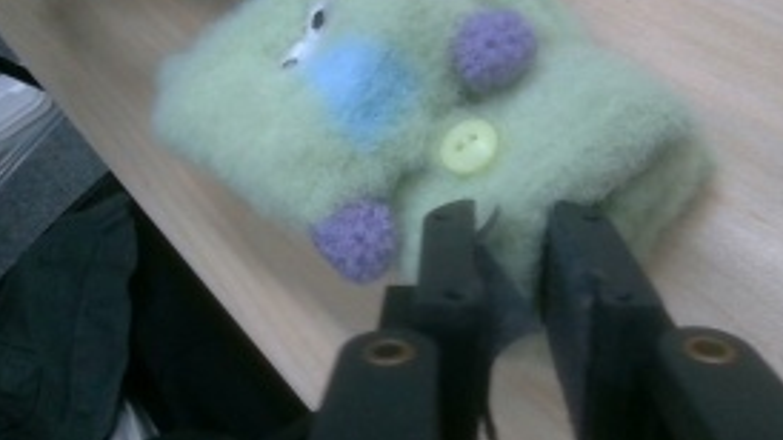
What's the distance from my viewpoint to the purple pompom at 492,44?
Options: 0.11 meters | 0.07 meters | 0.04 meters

0.11 meters

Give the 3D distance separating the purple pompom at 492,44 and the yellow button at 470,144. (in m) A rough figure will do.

0.02 meters

